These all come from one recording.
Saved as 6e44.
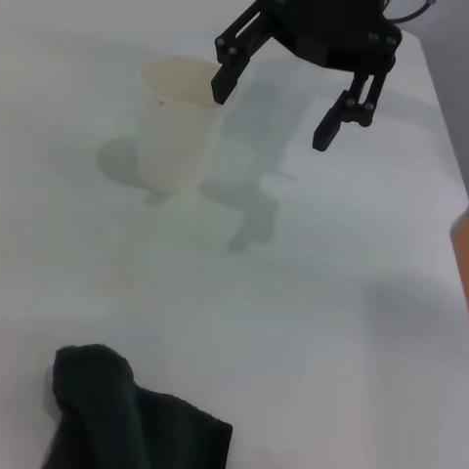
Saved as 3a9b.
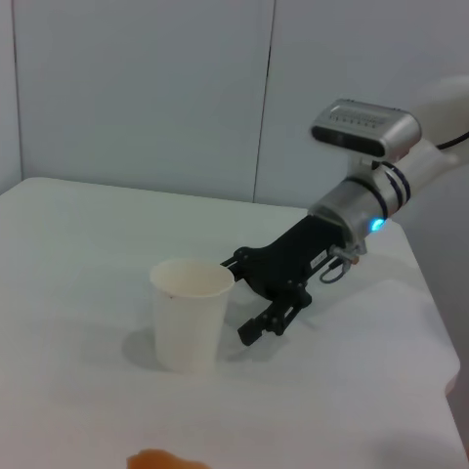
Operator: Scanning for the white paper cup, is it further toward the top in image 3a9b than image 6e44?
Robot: no
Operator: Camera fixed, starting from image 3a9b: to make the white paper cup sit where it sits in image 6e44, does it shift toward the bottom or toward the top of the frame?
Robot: toward the top
